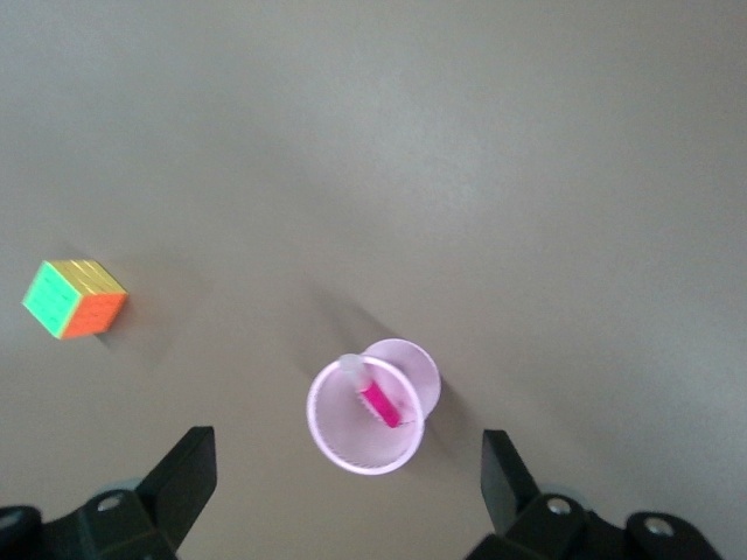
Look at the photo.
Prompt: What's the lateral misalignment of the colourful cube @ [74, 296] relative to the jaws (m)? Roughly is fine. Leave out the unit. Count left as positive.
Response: 0.30

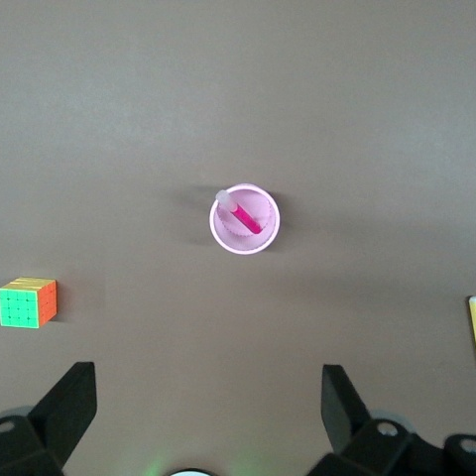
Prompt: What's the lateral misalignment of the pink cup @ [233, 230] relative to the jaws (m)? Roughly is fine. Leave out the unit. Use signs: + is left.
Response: -0.01

